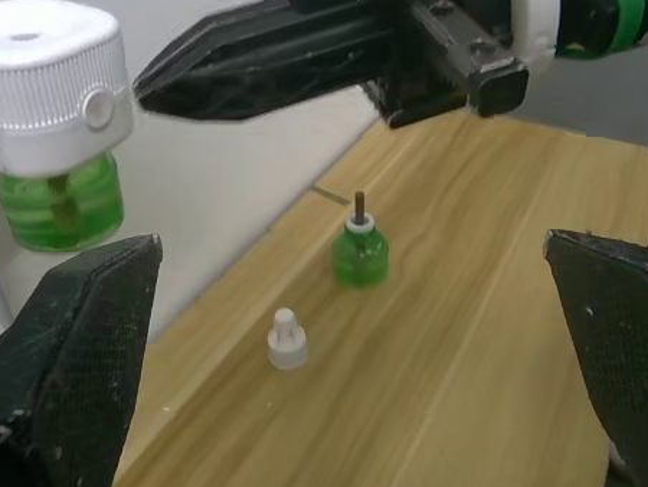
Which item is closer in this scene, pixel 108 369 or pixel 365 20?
pixel 108 369

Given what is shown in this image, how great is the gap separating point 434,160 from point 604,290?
490mm

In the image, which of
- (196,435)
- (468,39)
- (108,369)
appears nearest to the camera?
(108,369)

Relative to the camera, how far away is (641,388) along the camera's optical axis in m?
0.078

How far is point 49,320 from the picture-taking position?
0.069 meters

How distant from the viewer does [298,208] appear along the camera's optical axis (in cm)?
53.5

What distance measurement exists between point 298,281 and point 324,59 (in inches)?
12.11

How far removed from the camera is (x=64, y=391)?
65mm

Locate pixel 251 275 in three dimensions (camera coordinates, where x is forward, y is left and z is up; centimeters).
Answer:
(46.8, 6.0, -2.6)

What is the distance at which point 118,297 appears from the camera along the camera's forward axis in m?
0.082

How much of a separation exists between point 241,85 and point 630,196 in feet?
1.533

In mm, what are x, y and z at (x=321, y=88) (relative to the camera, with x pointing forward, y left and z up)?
(168, 1, 46)

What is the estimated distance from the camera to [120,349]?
8.1cm

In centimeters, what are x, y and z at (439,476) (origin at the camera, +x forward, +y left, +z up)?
(32.9, -6.4, -12.9)

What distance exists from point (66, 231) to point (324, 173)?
394 millimetres

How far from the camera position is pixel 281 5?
169 mm

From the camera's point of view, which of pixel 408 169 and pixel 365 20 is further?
pixel 408 169

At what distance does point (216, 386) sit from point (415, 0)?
29.6 centimetres

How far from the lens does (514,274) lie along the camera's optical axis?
443mm

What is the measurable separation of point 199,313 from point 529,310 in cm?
24.4

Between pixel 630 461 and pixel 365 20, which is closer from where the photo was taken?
pixel 630 461

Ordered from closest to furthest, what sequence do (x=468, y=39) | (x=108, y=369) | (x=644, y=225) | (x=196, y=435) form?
1. (x=108, y=369)
2. (x=468, y=39)
3. (x=196, y=435)
4. (x=644, y=225)

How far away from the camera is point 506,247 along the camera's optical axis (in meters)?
0.466
